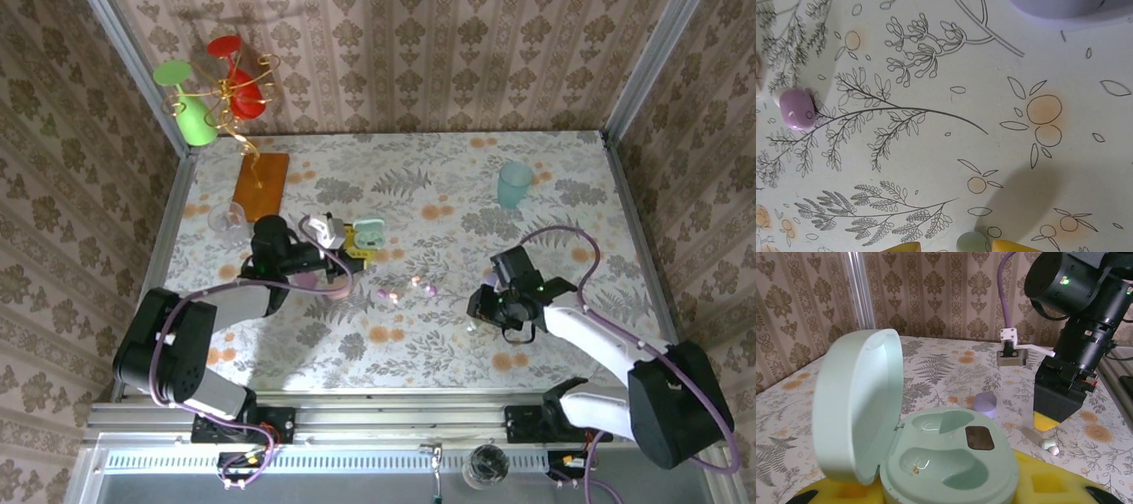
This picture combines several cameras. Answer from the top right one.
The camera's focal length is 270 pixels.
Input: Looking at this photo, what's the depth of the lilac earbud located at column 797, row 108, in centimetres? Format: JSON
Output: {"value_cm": 13.8}
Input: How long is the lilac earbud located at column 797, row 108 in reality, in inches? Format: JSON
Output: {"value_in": 0.9}
